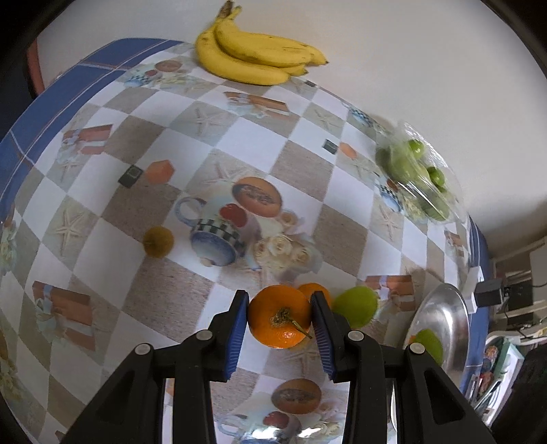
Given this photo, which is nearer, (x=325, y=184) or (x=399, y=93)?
(x=325, y=184)

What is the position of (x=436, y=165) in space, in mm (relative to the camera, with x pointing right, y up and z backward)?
(320, 151, -311)

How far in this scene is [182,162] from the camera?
0.622ft

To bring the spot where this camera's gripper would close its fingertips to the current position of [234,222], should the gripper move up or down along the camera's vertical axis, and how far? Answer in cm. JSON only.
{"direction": "up", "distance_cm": 5.1}

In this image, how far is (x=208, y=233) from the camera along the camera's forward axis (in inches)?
7.11

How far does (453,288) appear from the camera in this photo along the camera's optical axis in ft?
0.76

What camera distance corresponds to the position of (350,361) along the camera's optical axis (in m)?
0.07

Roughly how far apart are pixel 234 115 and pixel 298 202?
14.0cm

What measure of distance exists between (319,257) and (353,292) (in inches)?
2.02

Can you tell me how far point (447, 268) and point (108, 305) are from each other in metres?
0.49

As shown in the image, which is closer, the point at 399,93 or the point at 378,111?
the point at 399,93

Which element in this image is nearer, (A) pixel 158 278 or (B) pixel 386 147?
(A) pixel 158 278

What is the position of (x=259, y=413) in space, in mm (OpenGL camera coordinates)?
(-16, -160, -144)

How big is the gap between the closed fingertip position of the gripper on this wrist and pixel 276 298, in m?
0.02

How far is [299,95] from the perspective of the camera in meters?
0.29

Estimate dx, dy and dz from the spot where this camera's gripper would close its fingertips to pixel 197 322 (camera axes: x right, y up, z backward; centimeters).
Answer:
(-6.6, -3.4, -2.6)

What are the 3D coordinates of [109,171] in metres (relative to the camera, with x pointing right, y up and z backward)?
(-0.178, 0.073, -0.160)

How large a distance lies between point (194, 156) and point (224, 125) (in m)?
0.06

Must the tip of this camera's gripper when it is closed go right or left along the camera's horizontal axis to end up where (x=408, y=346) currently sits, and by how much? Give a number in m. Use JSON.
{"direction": "right", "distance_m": 0.055}

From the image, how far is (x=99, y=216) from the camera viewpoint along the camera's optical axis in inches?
5.83

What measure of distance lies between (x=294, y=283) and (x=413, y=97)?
1.302 ft

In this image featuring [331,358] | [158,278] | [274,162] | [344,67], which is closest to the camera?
[331,358]

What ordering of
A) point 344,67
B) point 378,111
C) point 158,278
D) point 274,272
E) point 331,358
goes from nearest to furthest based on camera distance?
point 331,358
point 158,278
point 274,272
point 344,67
point 378,111

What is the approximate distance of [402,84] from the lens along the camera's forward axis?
251 millimetres

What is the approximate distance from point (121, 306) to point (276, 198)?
182 mm

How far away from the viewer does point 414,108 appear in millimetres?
279

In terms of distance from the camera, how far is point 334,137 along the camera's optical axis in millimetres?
273
